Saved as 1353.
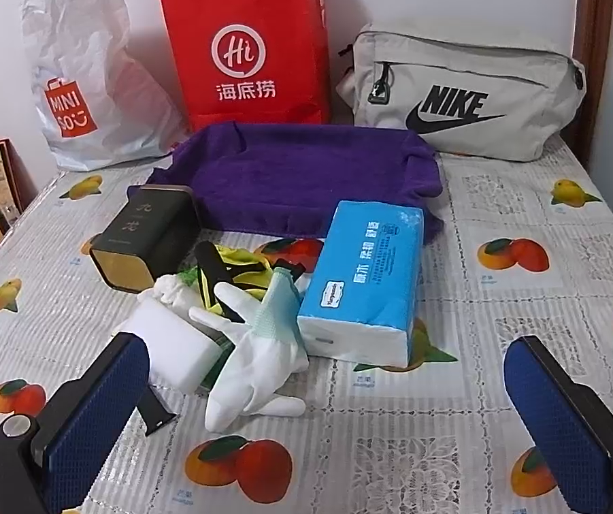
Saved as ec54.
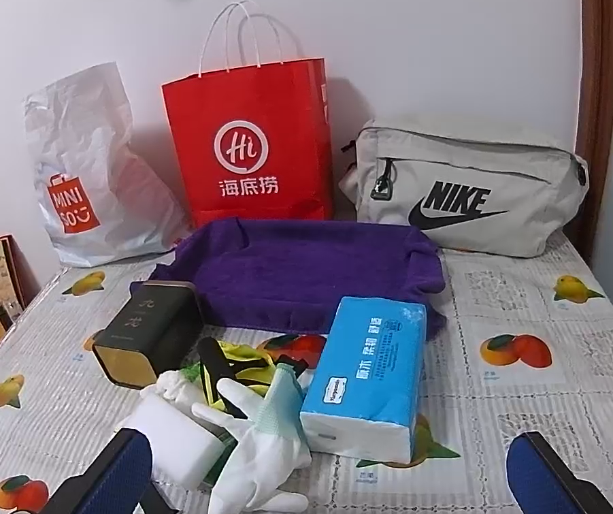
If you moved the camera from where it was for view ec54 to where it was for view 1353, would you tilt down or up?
down
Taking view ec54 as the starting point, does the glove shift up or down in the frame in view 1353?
up
